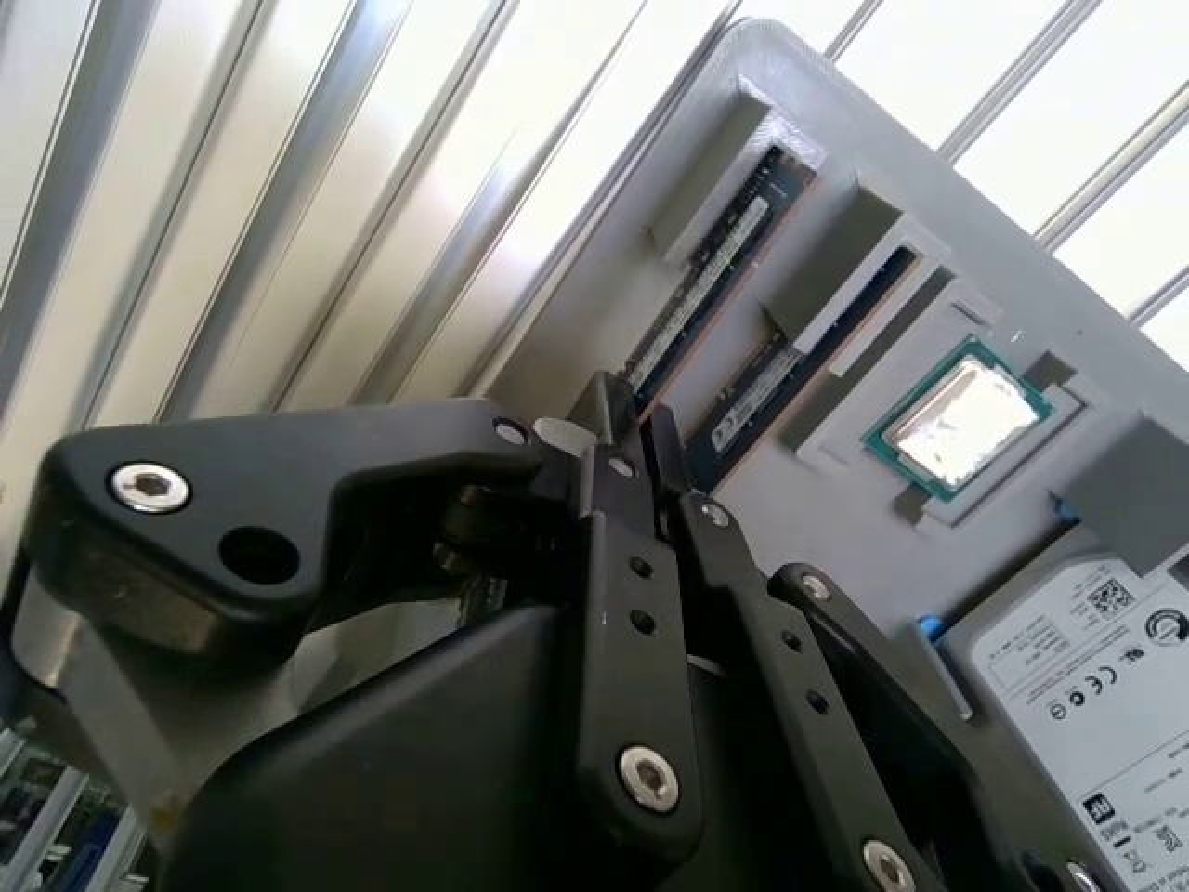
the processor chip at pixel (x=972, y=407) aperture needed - 4 centimetres
